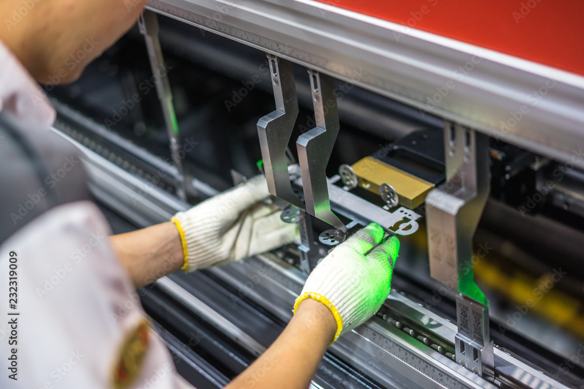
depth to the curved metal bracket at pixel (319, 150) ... 1.2 m
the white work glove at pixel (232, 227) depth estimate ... 1.4 m
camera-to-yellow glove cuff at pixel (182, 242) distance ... 1.4 m
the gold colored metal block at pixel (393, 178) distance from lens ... 1.3 m
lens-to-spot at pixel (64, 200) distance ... 0.8 m
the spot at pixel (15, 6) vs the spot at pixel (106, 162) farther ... the spot at pixel (106, 162)
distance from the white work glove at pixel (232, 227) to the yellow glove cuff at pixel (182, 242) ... 0.1 m
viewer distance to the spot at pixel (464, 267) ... 1.1 m
